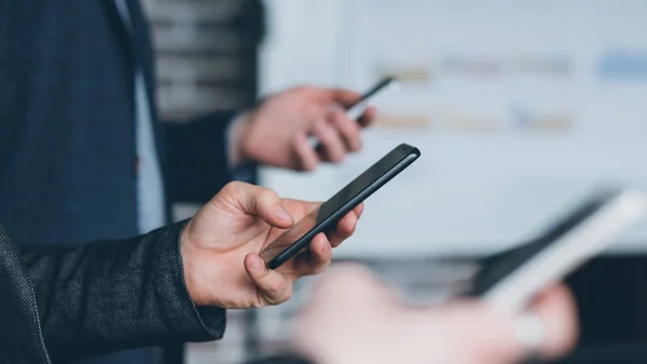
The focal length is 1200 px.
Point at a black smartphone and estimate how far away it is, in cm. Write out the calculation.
Pixel: (558, 248)
Endpoints: (471, 296), (644, 194)
Size in the image = √((644 − 471)² + (296 − 194)²) = 201 px
Real size ≈ 12.5 cm
Depth = focal length × real size / size in the image = 1200 × 12.5 / 201 = 74.6 cm
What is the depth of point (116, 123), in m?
0.691
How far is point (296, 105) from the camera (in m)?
0.789
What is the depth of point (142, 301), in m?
0.519
